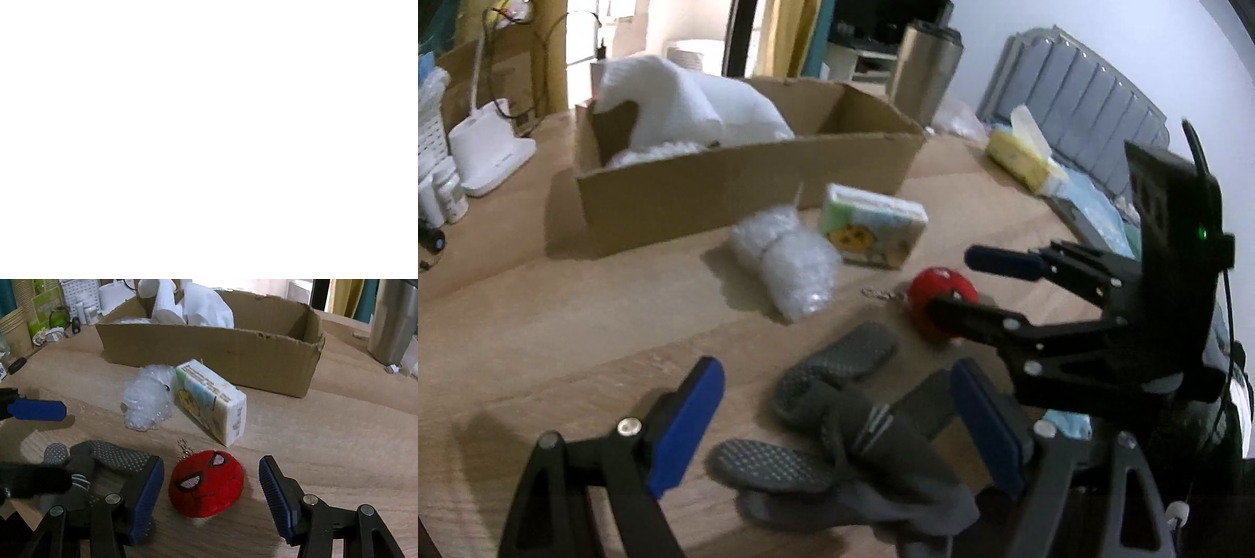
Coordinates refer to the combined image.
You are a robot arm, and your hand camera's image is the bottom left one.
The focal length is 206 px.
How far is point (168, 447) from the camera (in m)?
0.165
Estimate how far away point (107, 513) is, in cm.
6.5
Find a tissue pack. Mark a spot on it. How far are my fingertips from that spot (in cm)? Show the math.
Where the fingertips would meet: pixel (212, 461), depth ≈ 12.9 cm
Tissue pack: pixel (211, 400), depth ≈ 14.2 cm
Ahead = object depth - fingertip depth = 14.2 - 12.9 = 1.3 cm
Right of the fingertips ≈ -0.1 cm
Down from the fingertips ≈ -3.9 cm
Distance = √(ahead² + right² + down²) = √(1.3² + (-0.1)² + (-3.9)²) = 4.1 cm
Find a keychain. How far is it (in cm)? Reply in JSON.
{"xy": [207, 487], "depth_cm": 11.1}
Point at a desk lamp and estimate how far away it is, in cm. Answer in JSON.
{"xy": [118, 284], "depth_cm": 39.6}
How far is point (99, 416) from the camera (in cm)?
19.2
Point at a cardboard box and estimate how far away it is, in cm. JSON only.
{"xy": [214, 351], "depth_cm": 18.9}
